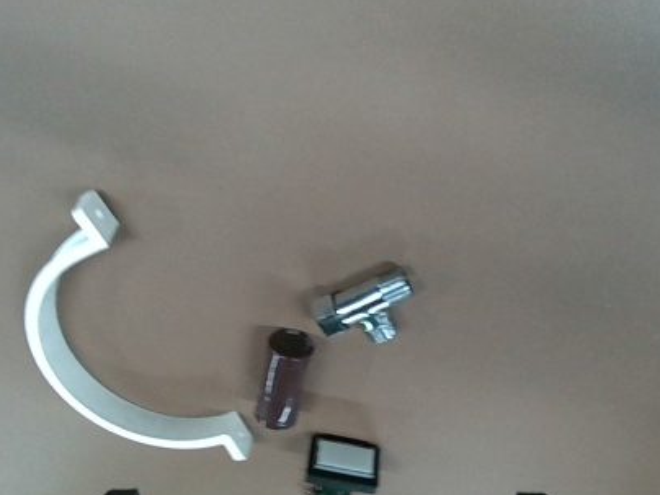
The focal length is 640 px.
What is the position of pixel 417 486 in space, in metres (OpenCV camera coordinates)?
(0.065, 0.178, 0.459)

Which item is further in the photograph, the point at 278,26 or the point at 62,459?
the point at 62,459

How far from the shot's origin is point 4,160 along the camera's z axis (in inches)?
14.44

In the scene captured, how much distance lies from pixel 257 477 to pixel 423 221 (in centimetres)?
23.9

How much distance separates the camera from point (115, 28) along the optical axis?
1.083 feet

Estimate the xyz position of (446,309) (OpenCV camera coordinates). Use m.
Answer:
(0.073, 0.039, 0.389)

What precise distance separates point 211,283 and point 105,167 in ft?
0.294

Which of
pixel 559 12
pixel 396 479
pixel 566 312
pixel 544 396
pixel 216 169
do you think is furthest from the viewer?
pixel 396 479

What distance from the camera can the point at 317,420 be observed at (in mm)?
437

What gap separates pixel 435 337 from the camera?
39.9 cm

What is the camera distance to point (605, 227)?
35.8cm

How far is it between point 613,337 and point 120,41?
33.3 cm

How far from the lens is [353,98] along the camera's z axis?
1.104 feet

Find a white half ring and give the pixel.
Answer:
[66, 373]

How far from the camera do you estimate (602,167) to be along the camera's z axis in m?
0.342

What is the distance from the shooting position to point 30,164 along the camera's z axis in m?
0.367

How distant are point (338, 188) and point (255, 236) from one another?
0.190ft

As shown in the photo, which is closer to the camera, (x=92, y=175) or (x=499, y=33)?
(x=499, y=33)
